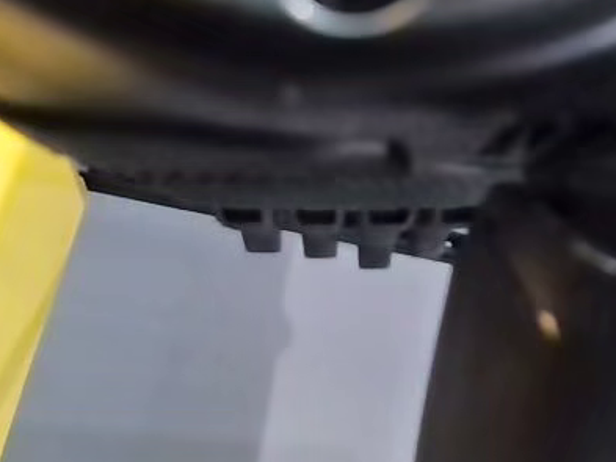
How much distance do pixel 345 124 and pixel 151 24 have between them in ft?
0.07

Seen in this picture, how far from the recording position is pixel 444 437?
0.06 meters

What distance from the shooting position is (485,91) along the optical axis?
1.90 inches

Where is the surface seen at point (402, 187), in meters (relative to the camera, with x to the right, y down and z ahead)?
(0.013, -0.006, 0.066)

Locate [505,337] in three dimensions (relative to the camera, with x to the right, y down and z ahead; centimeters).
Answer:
(2.3, 1.2, 5.0)

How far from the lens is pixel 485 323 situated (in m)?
0.05

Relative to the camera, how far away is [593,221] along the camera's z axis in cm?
4.9

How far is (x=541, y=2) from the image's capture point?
44mm

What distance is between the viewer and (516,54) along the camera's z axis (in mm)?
46

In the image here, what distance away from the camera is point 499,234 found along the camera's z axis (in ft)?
0.18

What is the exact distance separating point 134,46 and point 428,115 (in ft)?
0.10

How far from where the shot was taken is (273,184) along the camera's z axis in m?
0.07

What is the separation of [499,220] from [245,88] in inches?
1.30

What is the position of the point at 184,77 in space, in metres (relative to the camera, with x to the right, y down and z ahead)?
(-0.012, -0.015, 0.050)

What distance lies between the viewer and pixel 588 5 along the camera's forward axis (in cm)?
4.4

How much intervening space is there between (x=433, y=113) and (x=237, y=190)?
0.106 feet
